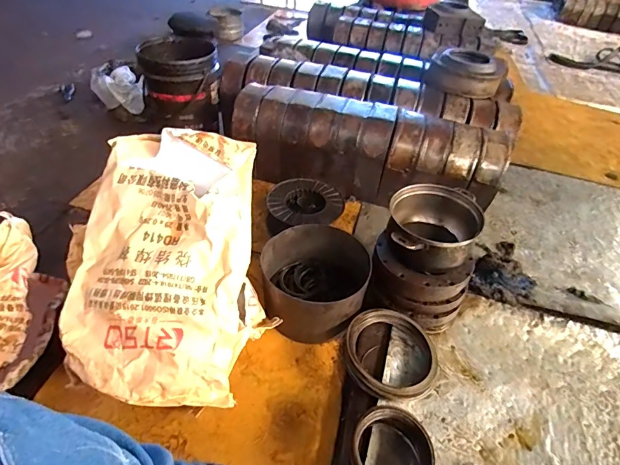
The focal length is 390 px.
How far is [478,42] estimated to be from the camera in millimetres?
1954

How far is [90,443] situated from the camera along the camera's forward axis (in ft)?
0.787

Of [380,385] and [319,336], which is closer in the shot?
[380,385]

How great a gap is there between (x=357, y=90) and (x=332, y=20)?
0.886 m

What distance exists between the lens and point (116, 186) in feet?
2.709

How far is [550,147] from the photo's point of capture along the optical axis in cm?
173.1

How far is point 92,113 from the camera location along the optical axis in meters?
1.549

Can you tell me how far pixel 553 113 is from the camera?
1993mm

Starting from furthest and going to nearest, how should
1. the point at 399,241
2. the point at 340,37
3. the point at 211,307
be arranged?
the point at 340,37
the point at 399,241
the point at 211,307

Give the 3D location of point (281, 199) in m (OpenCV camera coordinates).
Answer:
(-0.086, -0.101, 1.172)

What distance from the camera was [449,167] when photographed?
1187 mm

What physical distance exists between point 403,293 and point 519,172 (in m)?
0.972

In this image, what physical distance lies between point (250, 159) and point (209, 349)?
0.410 meters

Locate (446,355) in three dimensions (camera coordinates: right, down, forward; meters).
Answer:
(0.320, 0.287, 0.910)

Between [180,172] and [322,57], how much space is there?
3.237ft

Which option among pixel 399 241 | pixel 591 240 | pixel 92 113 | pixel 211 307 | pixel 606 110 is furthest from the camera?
pixel 606 110

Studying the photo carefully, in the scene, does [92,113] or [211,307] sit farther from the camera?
[92,113]

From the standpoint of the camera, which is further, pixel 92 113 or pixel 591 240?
pixel 92 113

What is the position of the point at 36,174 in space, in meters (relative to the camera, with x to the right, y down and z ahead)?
(-0.908, -0.191, 1.291)

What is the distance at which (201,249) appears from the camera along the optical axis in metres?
0.762

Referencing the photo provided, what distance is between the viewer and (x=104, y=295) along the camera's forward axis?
0.749 meters

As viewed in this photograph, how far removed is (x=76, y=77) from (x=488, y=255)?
1.981m

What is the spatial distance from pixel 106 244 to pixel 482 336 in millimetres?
888
